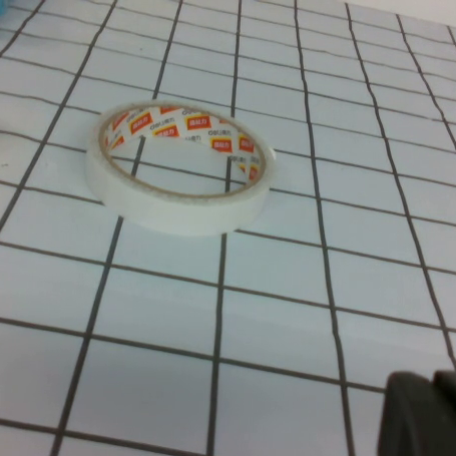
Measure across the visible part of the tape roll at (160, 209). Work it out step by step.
Actual span ~ 9.5 cm
Edge pixels: (88, 142), (267, 192)
Span in the image = sqrt((267 - 88)**2 + (192 - 142)**2) = 186 px
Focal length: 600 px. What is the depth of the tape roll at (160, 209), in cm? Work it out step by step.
Depth = focal length * actual span / span in the image = 600 * 9.5 / 186 = 30.6 cm
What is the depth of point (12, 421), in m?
0.209
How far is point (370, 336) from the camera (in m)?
0.273
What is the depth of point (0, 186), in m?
0.300
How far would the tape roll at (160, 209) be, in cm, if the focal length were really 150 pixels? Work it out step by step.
Depth = focal length * actual span / span in the image = 150 * 9.5 / 186 = 7.7 cm
